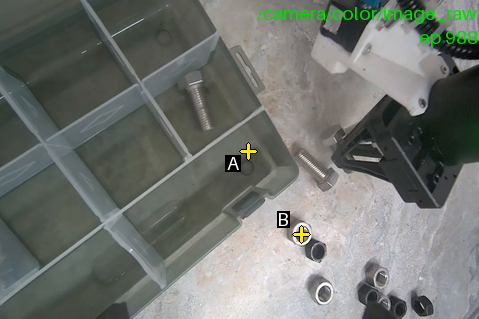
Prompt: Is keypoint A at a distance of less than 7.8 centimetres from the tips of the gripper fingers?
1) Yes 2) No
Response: 2

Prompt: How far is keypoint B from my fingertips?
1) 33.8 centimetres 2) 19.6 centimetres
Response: 2

